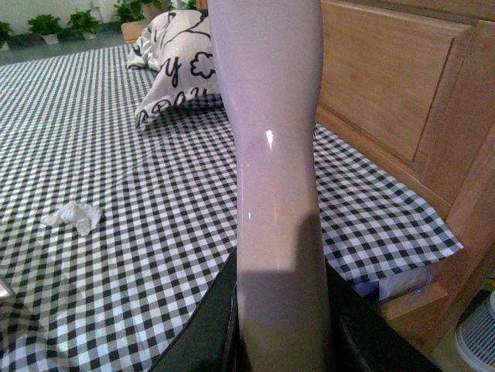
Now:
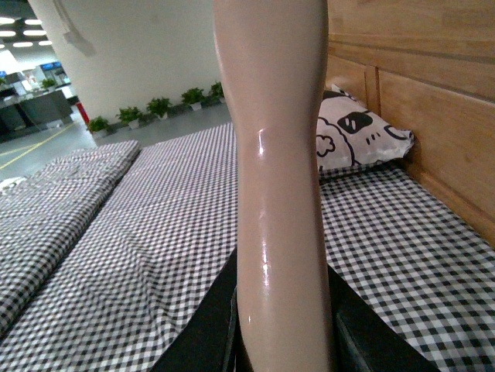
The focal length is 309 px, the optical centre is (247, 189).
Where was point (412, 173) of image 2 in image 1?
hidden
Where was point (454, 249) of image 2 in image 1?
[349, 172]
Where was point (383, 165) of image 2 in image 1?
hidden
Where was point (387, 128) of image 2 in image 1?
hidden
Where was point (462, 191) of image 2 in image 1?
[354, 117]
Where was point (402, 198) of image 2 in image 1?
hidden
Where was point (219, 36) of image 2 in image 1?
moved
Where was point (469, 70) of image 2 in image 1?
out of view
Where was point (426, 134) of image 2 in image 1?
hidden
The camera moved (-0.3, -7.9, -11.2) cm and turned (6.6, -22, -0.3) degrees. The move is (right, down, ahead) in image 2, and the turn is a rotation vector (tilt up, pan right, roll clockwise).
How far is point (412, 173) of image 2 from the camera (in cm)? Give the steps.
Match in image 1: hidden, so can't triangulate
Estimated depth: about 77.6 cm
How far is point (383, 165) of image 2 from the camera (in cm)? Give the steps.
Match in image 1: hidden, so can't triangulate
Estimated depth: about 85.6 cm
